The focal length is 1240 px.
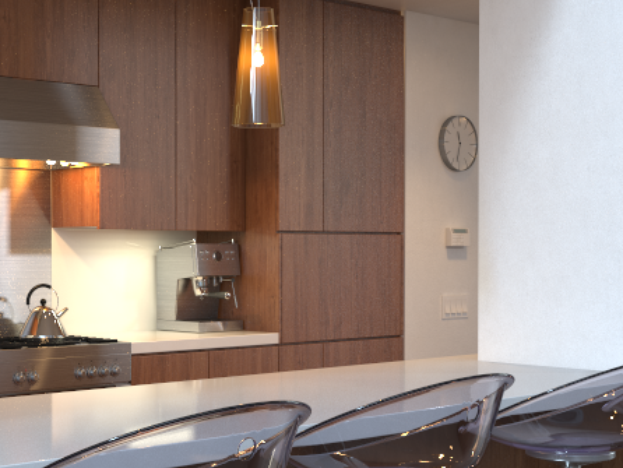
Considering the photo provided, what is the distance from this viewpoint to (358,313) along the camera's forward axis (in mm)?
6264

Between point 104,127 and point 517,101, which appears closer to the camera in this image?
point 517,101

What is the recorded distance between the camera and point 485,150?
4.46 meters

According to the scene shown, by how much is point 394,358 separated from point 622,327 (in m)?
2.48

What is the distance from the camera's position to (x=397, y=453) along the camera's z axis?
239 cm

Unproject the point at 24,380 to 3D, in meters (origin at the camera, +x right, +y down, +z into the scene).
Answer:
(-1.13, 0.58, 4.81)

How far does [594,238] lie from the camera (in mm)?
4152

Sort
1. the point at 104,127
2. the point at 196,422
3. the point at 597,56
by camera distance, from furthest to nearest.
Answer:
the point at 104,127 > the point at 597,56 > the point at 196,422

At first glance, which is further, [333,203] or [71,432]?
[333,203]

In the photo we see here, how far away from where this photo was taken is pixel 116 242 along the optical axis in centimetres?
592

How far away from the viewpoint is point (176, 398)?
3265 millimetres

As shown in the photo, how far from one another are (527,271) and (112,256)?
2.31m

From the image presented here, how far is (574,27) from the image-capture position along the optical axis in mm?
4212

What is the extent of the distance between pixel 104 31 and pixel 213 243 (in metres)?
1.15

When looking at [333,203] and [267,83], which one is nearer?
[267,83]

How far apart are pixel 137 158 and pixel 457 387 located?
3.39m

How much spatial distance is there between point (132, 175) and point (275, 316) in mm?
977

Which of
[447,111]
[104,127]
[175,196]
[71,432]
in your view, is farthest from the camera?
[447,111]

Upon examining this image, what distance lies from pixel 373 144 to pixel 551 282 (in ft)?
7.35

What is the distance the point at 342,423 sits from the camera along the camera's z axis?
237 cm

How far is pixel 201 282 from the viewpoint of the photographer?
5.91m

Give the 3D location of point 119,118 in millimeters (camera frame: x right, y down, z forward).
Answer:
(-855, -516, 5480)

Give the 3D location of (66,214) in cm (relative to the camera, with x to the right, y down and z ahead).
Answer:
(-111, -9, 557)
